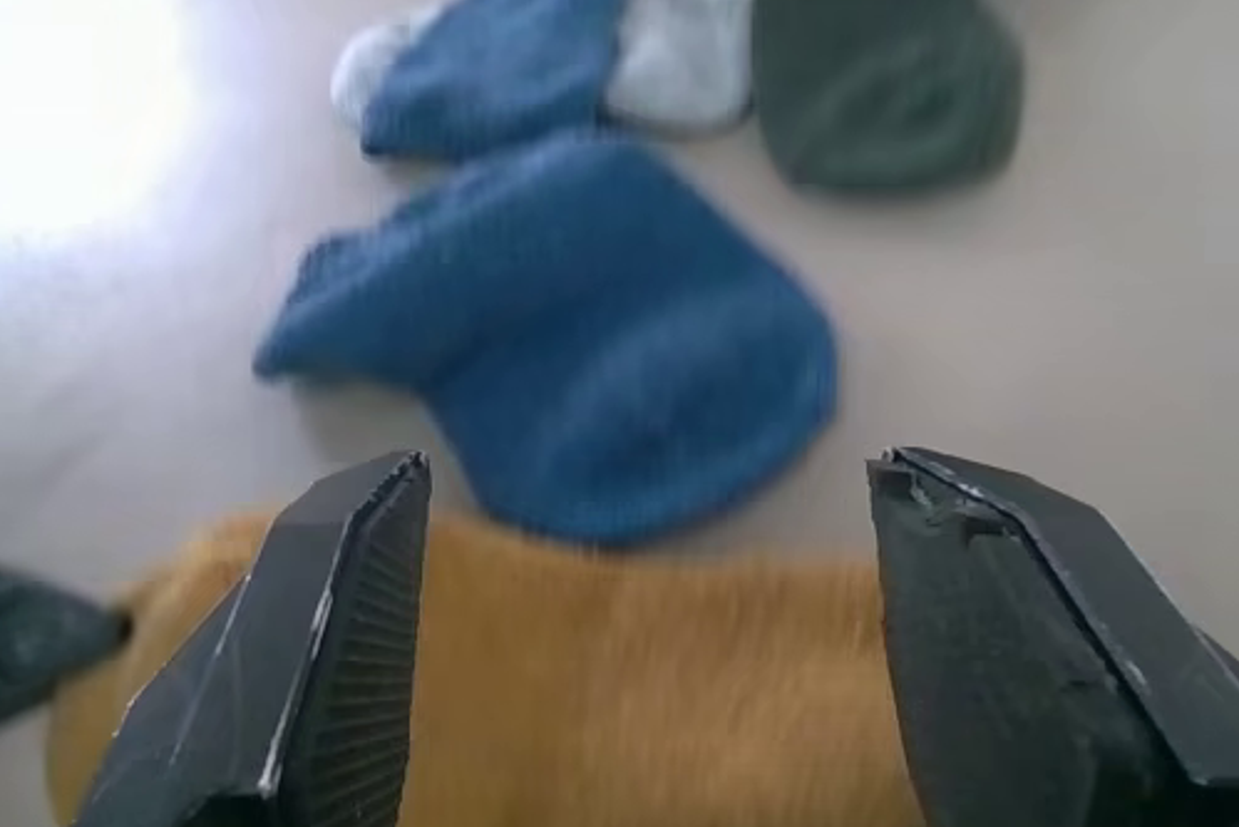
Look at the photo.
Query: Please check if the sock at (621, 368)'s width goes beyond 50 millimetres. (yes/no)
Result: yes
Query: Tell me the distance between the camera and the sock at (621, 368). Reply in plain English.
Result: The image puts the sock at (621, 368) at a depth of 198 millimetres.
